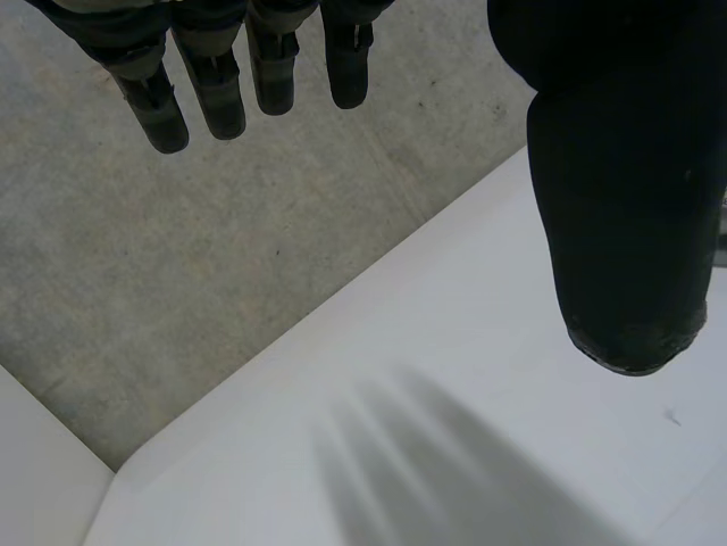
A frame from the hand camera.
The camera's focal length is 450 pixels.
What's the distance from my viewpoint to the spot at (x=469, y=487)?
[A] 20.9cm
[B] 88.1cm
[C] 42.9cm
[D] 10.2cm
A
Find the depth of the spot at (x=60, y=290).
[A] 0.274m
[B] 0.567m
B
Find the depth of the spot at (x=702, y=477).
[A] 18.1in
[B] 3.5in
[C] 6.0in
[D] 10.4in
C
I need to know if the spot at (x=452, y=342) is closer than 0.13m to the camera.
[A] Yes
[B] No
B
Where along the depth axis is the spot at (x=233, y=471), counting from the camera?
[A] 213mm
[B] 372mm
B
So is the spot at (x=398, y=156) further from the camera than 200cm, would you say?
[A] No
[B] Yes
A
